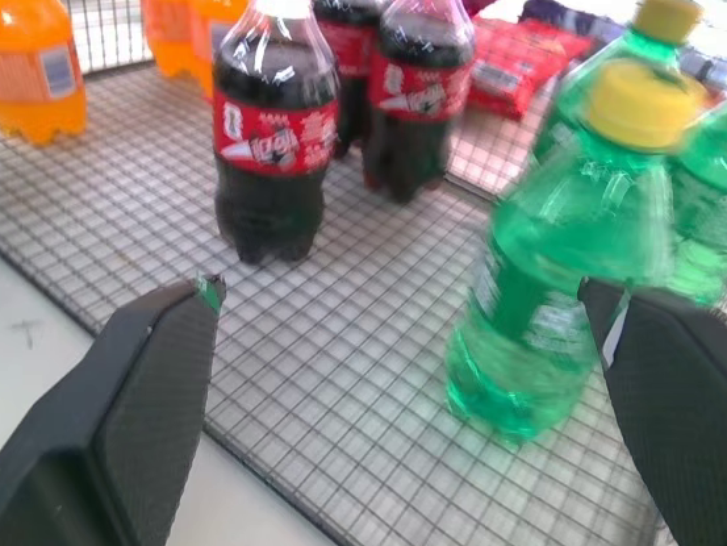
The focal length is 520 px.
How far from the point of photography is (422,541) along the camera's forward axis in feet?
0.672

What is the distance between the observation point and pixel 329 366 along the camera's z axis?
261mm

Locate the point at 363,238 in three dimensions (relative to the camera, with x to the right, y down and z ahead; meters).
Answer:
(0.000, -0.023, 0.341)

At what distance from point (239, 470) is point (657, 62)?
0.866 ft

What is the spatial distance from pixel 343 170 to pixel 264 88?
16.8cm

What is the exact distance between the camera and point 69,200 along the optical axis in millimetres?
322

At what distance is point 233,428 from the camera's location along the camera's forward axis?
0.227 metres

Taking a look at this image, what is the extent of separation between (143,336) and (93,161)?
34.2 cm

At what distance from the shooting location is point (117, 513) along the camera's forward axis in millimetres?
61

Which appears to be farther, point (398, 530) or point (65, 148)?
point (65, 148)

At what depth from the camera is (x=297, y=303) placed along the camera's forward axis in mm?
289

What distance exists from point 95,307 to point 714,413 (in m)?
0.269

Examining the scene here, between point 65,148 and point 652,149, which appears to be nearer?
point 652,149

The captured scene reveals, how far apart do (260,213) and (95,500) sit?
0.713 ft

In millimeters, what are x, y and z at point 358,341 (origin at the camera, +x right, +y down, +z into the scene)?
(-3, 36, 276)

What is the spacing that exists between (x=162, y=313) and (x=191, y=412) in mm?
18

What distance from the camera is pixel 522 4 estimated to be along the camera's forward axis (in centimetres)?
61.1

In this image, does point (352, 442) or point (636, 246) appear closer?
point (636, 246)

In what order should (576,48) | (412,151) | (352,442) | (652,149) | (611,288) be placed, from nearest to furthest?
(611,288), (652,149), (352,442), (412,151), (576,48)

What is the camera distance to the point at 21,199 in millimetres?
316

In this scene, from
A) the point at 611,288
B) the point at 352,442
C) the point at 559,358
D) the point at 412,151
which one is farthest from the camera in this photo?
the point at 412,151

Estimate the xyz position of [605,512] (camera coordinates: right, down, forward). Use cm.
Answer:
(10.5, 10.4, 22.7)

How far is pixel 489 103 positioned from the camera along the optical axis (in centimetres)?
49.5
